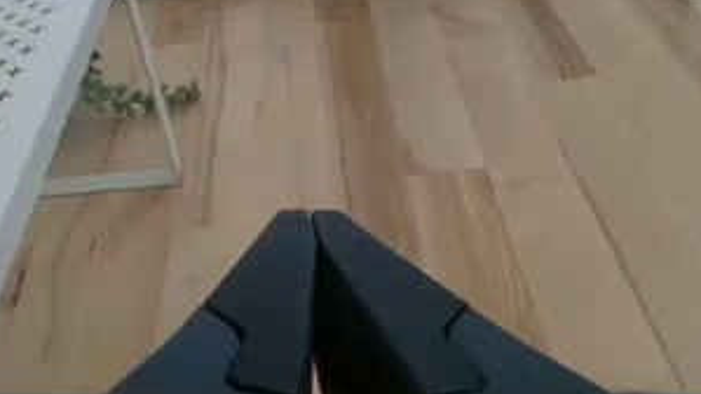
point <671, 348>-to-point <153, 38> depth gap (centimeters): 26
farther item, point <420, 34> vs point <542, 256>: point <420, 34>
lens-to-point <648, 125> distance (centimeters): 47
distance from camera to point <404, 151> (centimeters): 47
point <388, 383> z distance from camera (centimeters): 7
